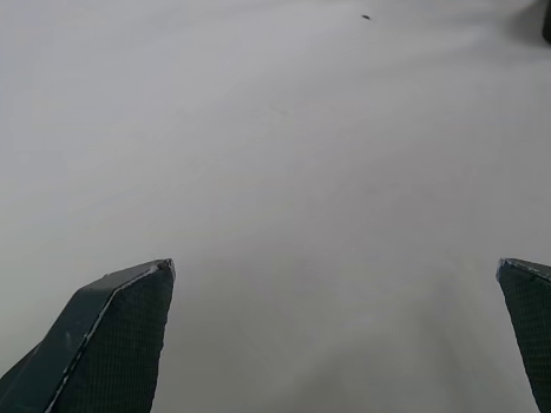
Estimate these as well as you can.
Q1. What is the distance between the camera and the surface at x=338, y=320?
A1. approx. 0.118 m

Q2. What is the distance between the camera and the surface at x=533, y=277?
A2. approx. 0.085 m

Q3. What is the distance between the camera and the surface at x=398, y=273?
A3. approx. 0.124 m

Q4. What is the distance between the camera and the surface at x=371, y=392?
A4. approx. 0.104 m

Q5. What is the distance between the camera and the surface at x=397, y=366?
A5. approx. 0.107 m

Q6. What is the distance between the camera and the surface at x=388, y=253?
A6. approx. 0.129 m

